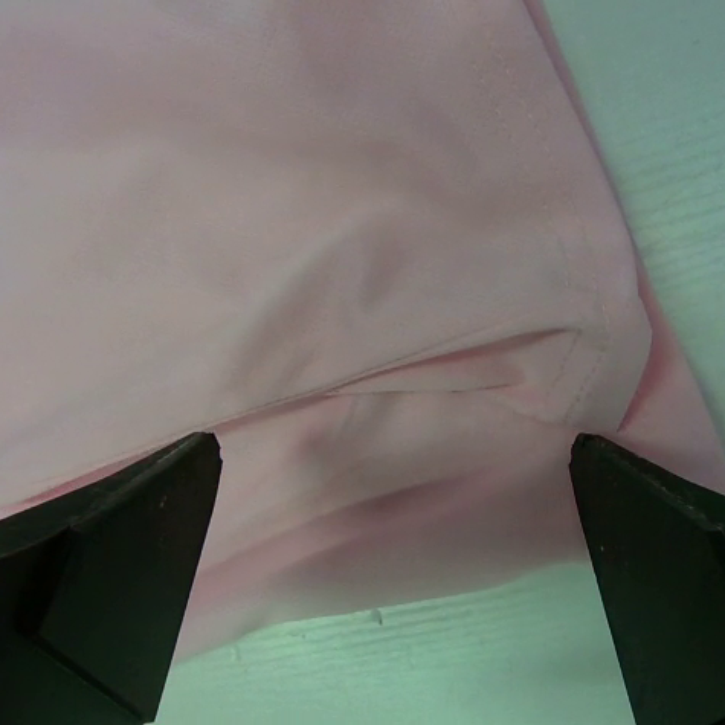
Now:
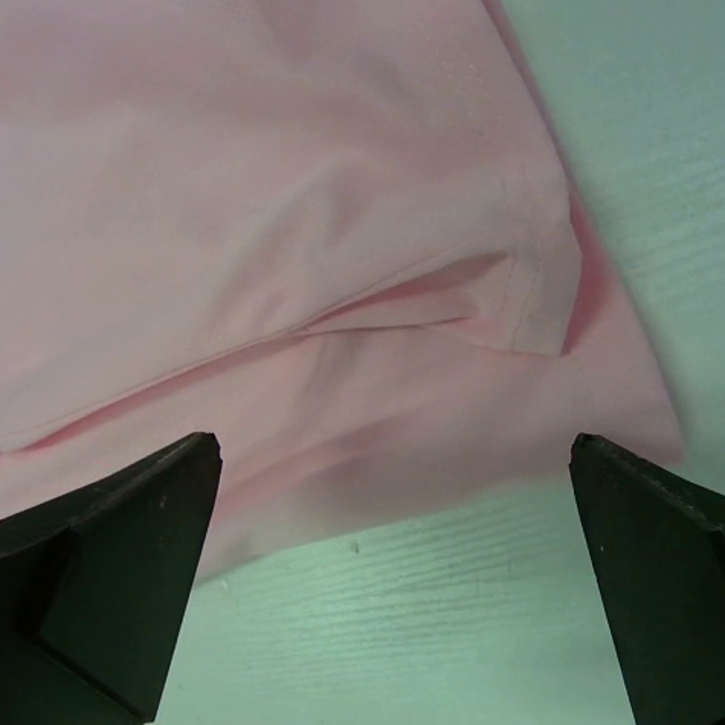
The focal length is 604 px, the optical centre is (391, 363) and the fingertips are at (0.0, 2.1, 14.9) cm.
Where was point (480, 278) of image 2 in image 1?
[531, 345]
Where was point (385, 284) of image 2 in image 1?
[430, 353]
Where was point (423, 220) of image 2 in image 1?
[473, 283]
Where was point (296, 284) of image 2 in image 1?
[327, 343]
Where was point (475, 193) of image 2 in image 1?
[532, 256]
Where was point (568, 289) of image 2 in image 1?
[635, 367]
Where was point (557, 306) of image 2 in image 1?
[621, 384]
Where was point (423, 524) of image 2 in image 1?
[456, 599]
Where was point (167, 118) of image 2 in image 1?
[185, 153]
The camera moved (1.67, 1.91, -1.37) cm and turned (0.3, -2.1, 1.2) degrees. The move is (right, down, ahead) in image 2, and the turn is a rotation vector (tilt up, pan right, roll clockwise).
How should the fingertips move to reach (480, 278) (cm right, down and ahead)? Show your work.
Same point in image 1: (531, 345)
Lens distortion: small
With the camera's turn undone = (531, 345) rotated by (-0.3, 2.1, -1.2) degrees = (554, 345)
Shift in x = 554 - 480 = 74 px
Pixels from centre = 554 - 391 = 163 px
Depth = (focal length * move right - pixels from centre * move ahead) / shift = (604 * 1.67 - 163 * (-1.37)) / 74 = (1008.68 - (-223.31)) / 74 = 1231.99 / 74 = 16.6 cm
Right of the camera = (x - centre x) * depth / focal length = (480 - 391) * 16.6 / 604 = 2.4 cm
Down from the camera = (y - centre y) * depth / focal length = (278 - 363) * 16.6 / 604 = -2.3 cm
Offset = (right, down, depth) - fingertips = (2.4, -2.3, 16.6) - (0.0, 2.1, 14.9) = (2.4, -4.4, 1.7) cm
Is that point where the fingertips would close? no
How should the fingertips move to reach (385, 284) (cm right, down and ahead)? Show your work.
Same point in image 1: (430, 353)
Lens distortion: small
With the camera's turn undone = (430, 353) rotated by (-0.3, 2.1, -1.2) degrees = (452, 355)
Shift in y = 355 - 284 = 71 px
Pixels from centre = 355 - 363 = -8 px
Depth = (focal length * move down - pixels from centre * move ahead) / shift = (604 * 1.91 - (-8) * (-1.37)) / 71 = (1153.64 - 10.96) / 71 = 1142.68 / 71 = 16.1 cm
Right of the camera = (x - centre x) * depth / focal length = (385 - 391) * 16.1 / 604 = -0.2 cm
Down from the camera = (y - centre y) * depth / focal length = (284 - 363) * 16.1 / 604 = -2.1 cm
Offset = (right, down, depth) - fingertips = (-0.2, -2.1, 16.1) - (0.0, 2.1, 14.9) = (-0.2, -4.2, 1.2) cm
Is that point where the fingertips would close? no
